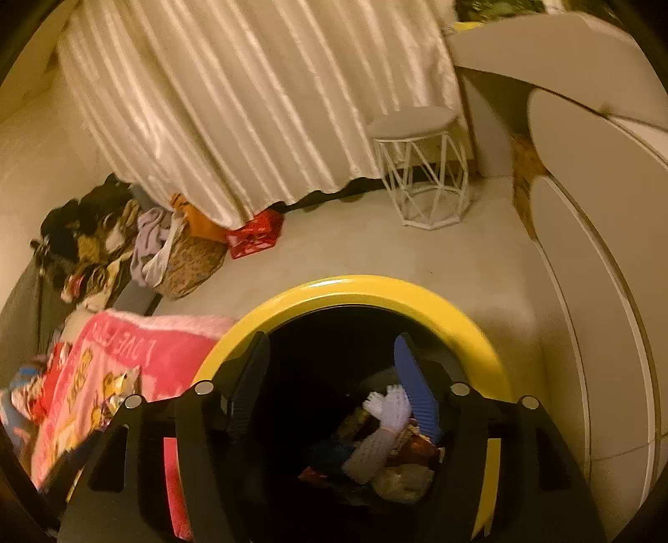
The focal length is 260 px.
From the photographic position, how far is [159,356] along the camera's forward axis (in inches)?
11.81

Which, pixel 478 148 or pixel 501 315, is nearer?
pixel 501 315

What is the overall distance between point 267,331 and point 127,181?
1991 mm

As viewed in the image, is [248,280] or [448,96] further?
[248,280]

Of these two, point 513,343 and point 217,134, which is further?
point 217,134

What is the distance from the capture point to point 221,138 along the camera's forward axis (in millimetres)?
1127

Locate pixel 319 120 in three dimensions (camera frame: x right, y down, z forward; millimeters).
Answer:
(-63, -706, 1033)

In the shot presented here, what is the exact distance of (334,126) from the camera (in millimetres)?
1047

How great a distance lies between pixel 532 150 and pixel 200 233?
5.322 feet

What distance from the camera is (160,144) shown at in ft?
3.48

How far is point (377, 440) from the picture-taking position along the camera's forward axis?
262 millimetres

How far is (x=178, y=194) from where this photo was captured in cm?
140.9

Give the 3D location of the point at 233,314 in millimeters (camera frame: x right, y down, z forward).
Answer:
(-476, 192, 1151)

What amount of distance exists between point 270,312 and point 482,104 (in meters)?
1.20

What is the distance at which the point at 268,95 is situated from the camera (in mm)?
942

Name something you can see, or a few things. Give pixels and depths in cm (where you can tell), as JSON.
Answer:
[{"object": "long pale curtain", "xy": [250, 105], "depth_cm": 99.0}, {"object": "white wire stool", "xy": [421, 176]}, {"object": "bin", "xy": [383, 438], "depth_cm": 26.3}]

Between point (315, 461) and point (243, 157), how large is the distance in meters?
1.36

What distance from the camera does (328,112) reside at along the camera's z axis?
997 millimetres
